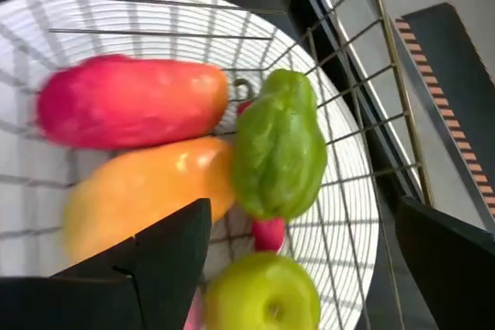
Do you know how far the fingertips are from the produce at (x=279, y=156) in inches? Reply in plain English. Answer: Measured at the fingertips, my distance to the produce at (x=279, y=156) is 2.5 inches.
